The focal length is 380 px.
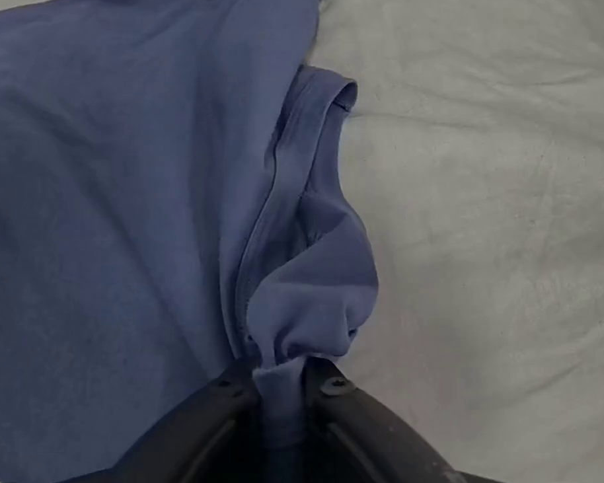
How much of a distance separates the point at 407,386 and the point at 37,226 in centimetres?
18.7

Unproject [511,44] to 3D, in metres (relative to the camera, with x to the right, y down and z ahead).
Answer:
(0.150, -0.134, 0.213)

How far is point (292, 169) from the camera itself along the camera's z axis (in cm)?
15.9

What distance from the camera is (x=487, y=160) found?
17.1 centimetres

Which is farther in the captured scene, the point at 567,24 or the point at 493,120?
the point at 567,24

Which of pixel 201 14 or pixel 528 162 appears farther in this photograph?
pixel 201 14

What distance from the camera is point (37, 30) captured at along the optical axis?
235 mm

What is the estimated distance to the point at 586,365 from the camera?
0.122m

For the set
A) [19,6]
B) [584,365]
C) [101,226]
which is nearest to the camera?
[584,365]

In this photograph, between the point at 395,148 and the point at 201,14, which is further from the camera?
the point at 201,14

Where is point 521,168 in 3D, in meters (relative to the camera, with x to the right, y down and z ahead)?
(0.113, -0.035, 0.168)

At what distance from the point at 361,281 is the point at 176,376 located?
0.262ft

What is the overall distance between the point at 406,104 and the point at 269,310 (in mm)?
139

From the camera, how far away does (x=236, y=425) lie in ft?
0.262

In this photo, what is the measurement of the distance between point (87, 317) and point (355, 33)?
22.8cm

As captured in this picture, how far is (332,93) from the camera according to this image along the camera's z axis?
17.7cm

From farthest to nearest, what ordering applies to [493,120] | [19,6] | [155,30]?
[19,6]
[155,30]
[493,120]

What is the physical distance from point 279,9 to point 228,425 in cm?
22.5

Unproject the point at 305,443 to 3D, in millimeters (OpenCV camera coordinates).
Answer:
(1, 53, 90)

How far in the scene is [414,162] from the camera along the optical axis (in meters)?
0.173

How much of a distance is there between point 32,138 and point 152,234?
4.56 inches

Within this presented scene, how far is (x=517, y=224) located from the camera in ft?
0.510

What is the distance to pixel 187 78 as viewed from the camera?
0.197 m
